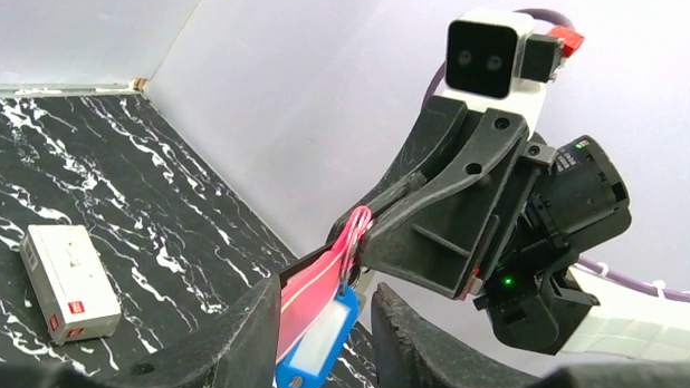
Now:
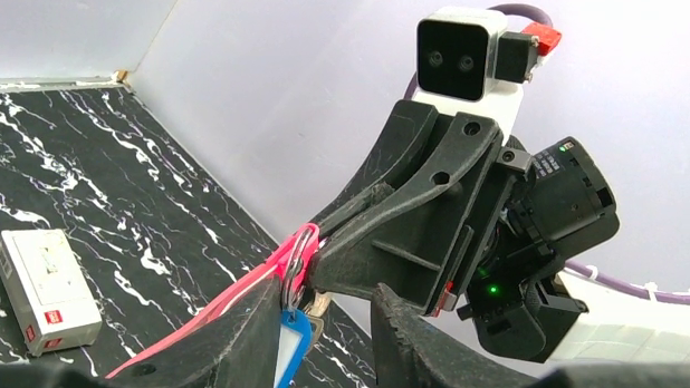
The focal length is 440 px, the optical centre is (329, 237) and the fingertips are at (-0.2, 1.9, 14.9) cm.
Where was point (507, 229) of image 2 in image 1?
[524, 222]
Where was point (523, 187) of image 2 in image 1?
[543, 181]
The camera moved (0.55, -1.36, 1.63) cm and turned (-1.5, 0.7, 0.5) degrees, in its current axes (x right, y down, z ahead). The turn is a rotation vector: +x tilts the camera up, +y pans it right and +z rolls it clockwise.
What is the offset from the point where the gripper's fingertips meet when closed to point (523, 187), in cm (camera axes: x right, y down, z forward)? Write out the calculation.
In image 1: (543, 181)
Lens distortion: small
Without the rotation = (543, 181) rotated by (1.5, -0.7, -0.5) degrees = (537, 168)
Parallax in y = 168 − 187 = -19 px
Pixels from centre = 168 − 237 = -69 px
Depth = (focal length × move down − pixels from centre × move ahead) ÷ parallax = (440 × (-1.36) − (-69) × 1.63) ÷ (-19) = (-598.4 − (-112.47)) ÷ (-19) = -485.93 ÷ (-19) = 25.6 cm
Right of the camera = (x − centre x) × depth ÷ focal length = (523 − 329) × 25.6 ÷ 440 = 11.3 cm
Down from the camera = (y − centre y) × depth ÷ focal length = (187 − 237) × 25.6 ÷ 440 = -2.9 cm
Offset = (right, down, depth) − fingertips = (11.3, -2.9, 25.6) − (-0.2, 1.9, 14.9) = (11.5, -4.8, 10.7) cm
Between the fingers? no
